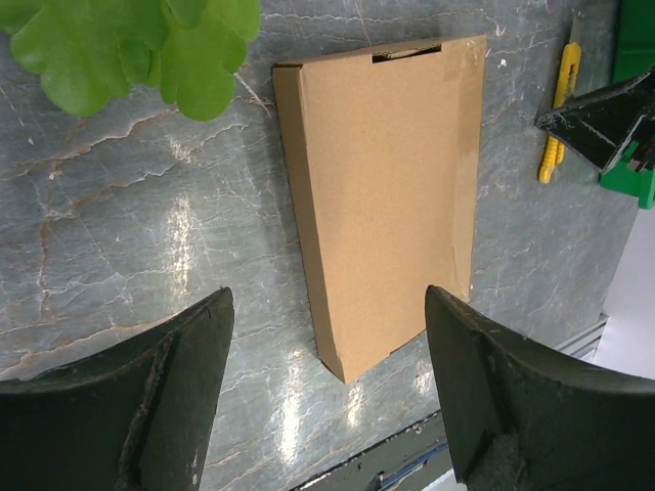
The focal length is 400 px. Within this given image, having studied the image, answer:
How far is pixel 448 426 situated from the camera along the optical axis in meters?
0.120

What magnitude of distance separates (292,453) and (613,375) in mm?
290

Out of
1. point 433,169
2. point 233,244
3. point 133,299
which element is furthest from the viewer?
point 433,169

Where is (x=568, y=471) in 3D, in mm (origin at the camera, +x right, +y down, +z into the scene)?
(37, 36, 63)

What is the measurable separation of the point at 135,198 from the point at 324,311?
0.123 meters

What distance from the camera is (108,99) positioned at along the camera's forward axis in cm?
15.5

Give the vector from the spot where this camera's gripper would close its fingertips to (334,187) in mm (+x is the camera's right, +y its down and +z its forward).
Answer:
(2, -50, 63)

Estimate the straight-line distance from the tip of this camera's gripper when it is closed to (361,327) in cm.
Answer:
11.9

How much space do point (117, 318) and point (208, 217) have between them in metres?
0.066

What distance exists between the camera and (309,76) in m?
0.181

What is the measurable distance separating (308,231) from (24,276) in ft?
0.433

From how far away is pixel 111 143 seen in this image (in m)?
0.169

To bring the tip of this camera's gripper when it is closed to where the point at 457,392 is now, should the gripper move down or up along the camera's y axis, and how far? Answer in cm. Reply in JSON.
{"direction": "down", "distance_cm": 2.1}

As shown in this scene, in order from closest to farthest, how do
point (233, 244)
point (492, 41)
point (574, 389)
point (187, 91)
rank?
1. point (574, 389)
2. point (187, 91)
3. point (233, 244)
4. point (492, 41)

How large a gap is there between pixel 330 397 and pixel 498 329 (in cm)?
24.1

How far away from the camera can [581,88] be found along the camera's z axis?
0.405 metres

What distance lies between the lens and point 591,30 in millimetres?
378

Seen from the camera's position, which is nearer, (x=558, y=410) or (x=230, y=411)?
(x=558, y=410)

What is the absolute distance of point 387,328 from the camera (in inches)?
10.89

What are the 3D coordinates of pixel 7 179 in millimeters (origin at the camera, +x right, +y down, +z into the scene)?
(-125, -26, 152)

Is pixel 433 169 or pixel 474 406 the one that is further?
pixel 433 169

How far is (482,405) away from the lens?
9.2 cm

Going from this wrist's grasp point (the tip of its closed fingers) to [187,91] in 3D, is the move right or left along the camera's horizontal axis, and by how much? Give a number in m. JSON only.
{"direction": "left", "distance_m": 0.048}

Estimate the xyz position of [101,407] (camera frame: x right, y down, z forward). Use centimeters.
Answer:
(-3.8, 2.6, 6.5)

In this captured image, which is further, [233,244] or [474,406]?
[233,244]

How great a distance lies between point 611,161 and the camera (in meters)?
0.316

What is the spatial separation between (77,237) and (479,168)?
0.968 ft
